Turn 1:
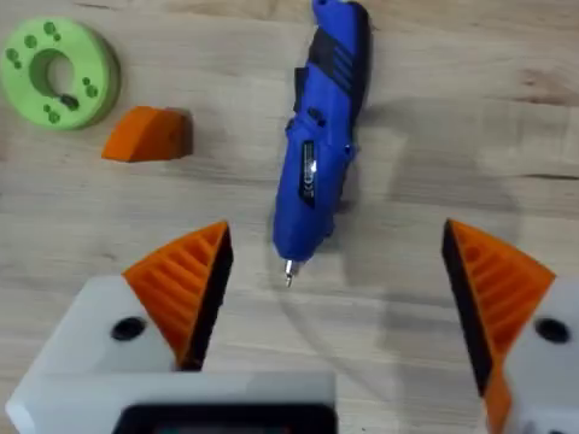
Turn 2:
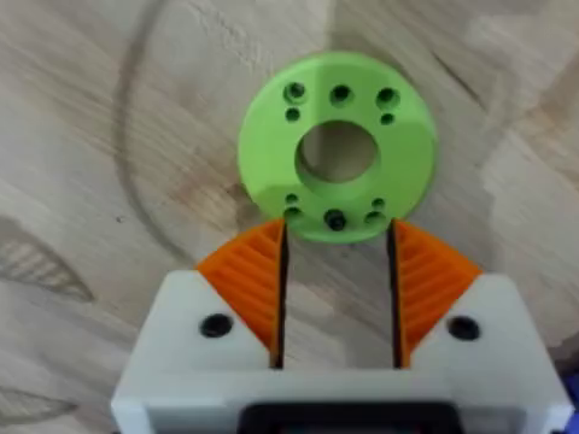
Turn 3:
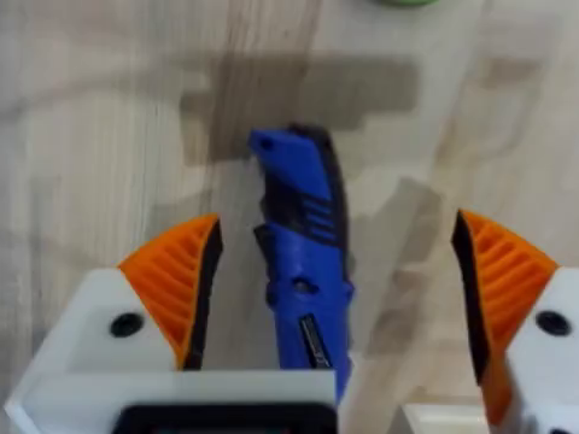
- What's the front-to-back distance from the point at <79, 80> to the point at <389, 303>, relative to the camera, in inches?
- Approximately 3.6 inches.
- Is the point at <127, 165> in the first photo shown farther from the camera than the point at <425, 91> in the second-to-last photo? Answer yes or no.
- Yes.
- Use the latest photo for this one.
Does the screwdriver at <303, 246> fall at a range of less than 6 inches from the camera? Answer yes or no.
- No.
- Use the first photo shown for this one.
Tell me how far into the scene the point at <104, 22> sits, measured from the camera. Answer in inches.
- Approximately 14.9 inches.
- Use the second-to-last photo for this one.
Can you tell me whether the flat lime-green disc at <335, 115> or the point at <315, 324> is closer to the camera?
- The flat lime-green disc at <335, 115>.
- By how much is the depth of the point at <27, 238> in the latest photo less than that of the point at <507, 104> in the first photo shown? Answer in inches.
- 2.2 inches.
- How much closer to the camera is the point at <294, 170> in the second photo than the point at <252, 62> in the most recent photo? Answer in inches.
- 2.7 inches.
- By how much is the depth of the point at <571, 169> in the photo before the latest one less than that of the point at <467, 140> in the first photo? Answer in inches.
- 5.8 inches.
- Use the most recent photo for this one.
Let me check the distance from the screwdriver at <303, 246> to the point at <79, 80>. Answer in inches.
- Approximately 6.2 inches.
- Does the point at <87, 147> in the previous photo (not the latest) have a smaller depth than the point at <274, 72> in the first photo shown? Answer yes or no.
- Yes.
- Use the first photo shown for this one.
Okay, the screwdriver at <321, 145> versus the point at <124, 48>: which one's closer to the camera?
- The screwdriver at <321, 145>.
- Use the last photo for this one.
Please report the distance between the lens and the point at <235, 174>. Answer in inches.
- Approximately 11.4 inches.
